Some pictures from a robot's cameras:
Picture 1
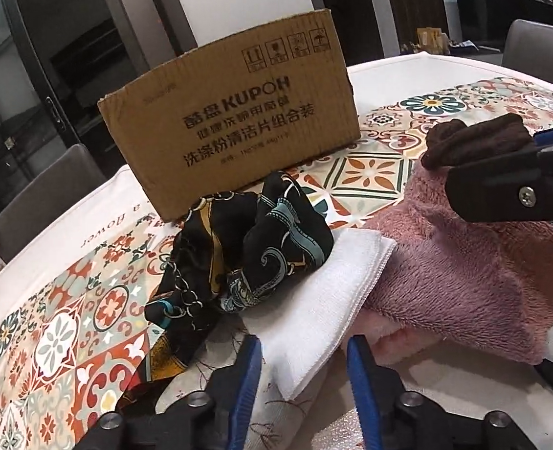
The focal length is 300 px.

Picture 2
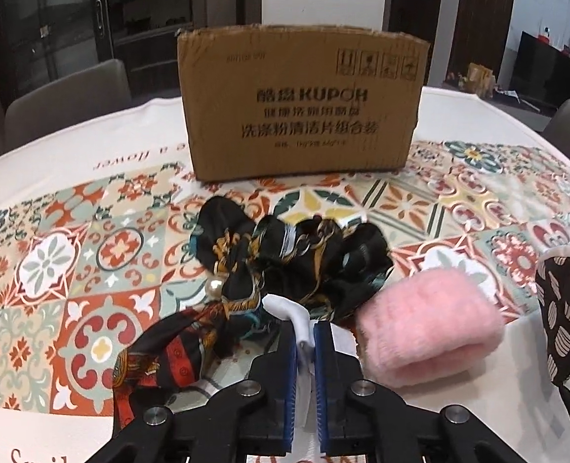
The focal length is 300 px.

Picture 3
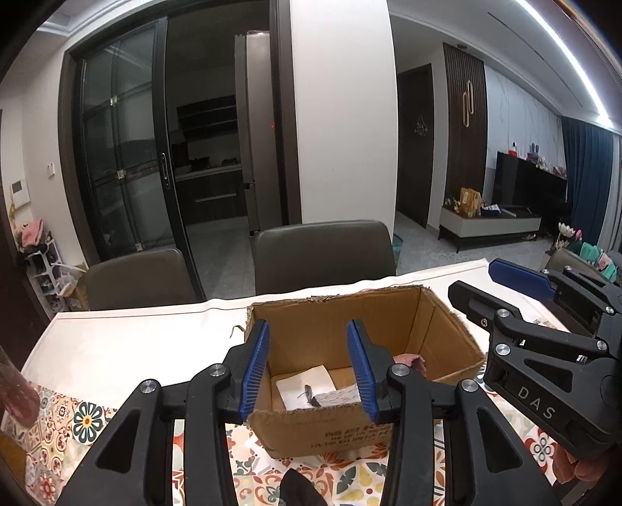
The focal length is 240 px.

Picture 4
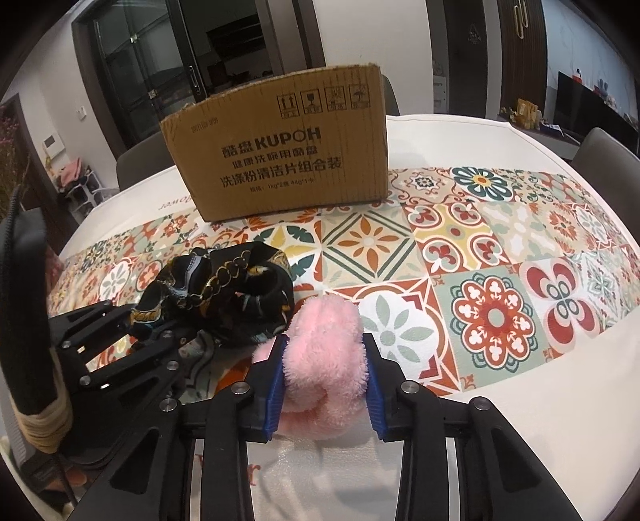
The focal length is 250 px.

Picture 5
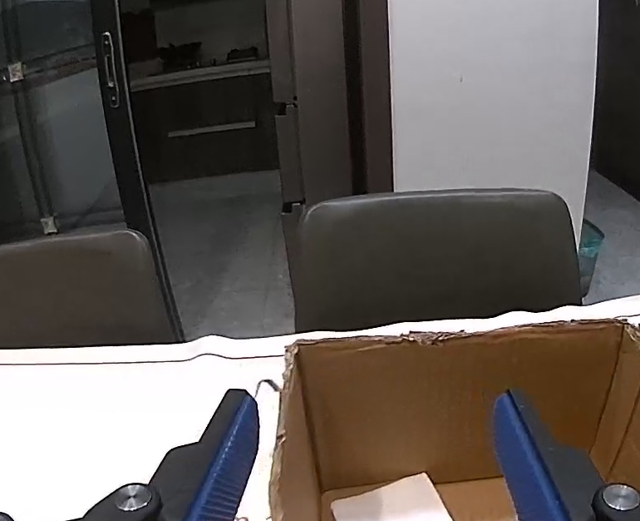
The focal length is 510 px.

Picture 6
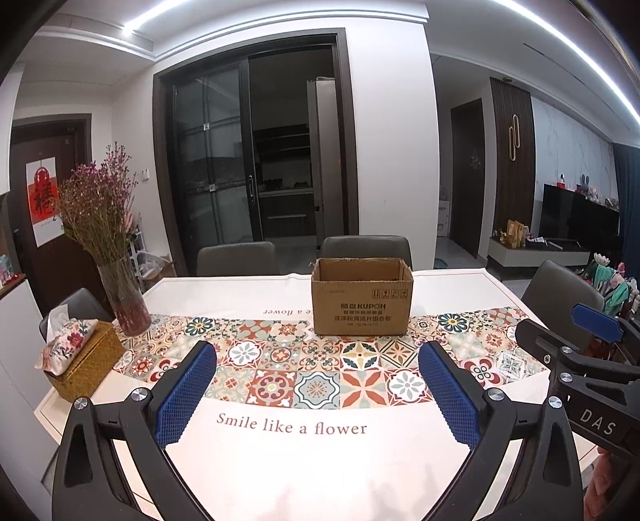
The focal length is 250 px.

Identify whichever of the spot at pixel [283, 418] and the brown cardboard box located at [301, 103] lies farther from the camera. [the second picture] the brown cardboard box located at [301, 103]
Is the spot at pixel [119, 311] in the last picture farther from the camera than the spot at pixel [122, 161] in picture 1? no
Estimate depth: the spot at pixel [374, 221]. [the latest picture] around 165.5 centimetres
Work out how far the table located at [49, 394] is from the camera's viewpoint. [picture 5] around 51.4 centimetres
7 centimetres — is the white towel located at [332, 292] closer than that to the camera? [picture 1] no
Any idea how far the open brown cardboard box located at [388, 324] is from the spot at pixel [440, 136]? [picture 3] around 266.4 centimetres
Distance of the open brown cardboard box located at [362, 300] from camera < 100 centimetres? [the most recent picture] yes
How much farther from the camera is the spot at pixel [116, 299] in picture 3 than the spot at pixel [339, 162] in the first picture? 21.3 centimetres
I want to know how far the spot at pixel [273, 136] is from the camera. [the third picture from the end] around 20.5 centimetres
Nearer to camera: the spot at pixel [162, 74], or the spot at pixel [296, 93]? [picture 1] the spot at pixel [162, 74]
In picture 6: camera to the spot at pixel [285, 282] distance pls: around 88.7 centimetres
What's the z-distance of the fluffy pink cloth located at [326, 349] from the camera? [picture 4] around 9.6 centimetres
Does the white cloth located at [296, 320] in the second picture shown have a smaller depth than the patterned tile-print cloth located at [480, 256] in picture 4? yes
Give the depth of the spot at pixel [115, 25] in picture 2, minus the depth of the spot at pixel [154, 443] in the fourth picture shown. 241.7 centimetres
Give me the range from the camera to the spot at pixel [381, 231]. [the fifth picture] around 63.7 centimetres
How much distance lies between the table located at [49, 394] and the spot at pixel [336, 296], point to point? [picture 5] around 37.2 centimetres
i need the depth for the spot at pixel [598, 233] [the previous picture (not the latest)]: around 174.0 centimetres
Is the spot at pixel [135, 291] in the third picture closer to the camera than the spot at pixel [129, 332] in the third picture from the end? no
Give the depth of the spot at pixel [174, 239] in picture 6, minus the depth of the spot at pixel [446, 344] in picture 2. 172.2 centimetres
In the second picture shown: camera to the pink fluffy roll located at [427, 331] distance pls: around 13.1 centimetres
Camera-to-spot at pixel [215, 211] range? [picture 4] around 27.7 centimetres
